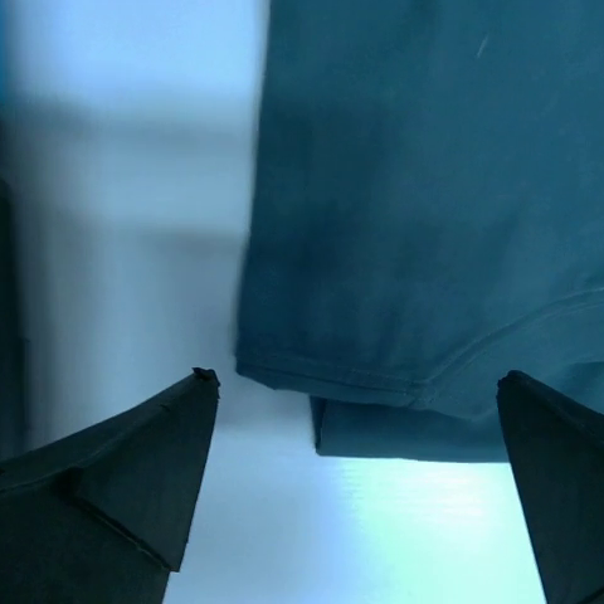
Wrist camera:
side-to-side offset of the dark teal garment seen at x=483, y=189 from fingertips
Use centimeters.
right by 5.3 centimeters
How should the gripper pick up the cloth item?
Pinch a fold or edge of the fabric gently and lift it slowly so it doesn't snag.
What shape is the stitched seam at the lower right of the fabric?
It is a curved line that sweeps up toward the right.
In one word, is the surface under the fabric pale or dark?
Pale
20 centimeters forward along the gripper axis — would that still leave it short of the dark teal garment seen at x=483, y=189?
no
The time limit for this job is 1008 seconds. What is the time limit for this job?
1008 seconds
